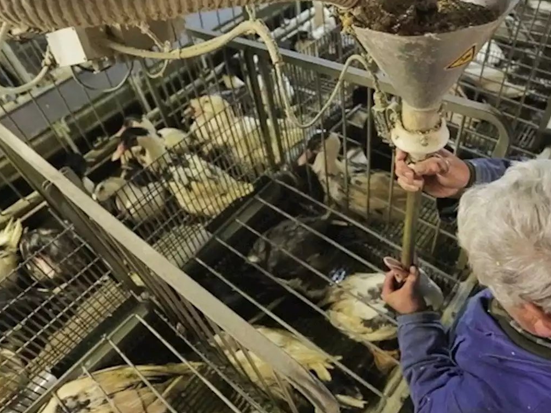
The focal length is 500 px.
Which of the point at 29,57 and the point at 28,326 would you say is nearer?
the point at 28,326

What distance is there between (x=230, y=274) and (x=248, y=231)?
19 centimetres

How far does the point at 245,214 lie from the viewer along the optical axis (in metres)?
1.76

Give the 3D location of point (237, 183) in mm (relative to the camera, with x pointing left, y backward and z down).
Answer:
(133, -1741, -79)

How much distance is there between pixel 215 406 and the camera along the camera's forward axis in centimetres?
140

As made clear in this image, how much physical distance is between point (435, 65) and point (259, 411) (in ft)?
3.17

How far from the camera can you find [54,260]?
151 cm

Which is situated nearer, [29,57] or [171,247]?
[171,247]

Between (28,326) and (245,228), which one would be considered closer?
(28,326)

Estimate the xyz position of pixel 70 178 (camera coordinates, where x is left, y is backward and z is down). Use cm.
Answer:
(44, -108, -6)

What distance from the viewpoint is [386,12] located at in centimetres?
63

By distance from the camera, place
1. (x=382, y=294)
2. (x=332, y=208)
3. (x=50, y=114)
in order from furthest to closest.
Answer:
(x=50, y=114) → (x=332, y=208) → (x=382, y=294)

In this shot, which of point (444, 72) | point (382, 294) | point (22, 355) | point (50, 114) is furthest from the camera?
point (50, 114)

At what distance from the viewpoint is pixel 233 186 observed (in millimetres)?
1728

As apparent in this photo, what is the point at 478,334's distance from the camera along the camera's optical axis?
2.81ft

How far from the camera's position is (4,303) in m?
1.45

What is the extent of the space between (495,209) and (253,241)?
43.8 inches

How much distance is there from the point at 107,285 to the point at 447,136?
1.11 metres

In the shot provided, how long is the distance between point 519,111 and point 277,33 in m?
0.98

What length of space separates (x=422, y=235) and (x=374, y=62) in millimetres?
930

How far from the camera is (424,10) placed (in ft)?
2.07

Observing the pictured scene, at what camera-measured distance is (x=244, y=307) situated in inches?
61.2

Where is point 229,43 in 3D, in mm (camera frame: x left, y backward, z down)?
(128, -1390, -454)
